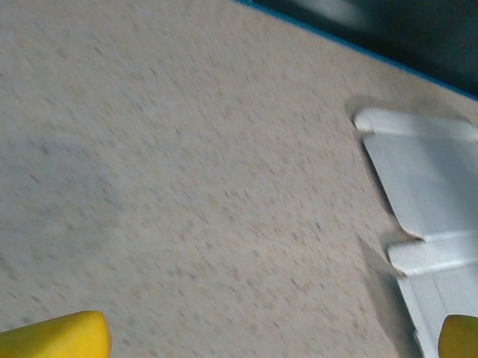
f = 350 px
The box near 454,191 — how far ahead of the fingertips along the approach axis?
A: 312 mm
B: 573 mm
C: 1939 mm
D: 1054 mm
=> A
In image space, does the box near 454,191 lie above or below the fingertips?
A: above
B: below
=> A
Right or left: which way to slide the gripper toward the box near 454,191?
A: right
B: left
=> A
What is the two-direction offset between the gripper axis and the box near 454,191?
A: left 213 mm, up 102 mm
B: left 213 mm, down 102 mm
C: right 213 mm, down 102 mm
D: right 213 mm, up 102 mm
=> C
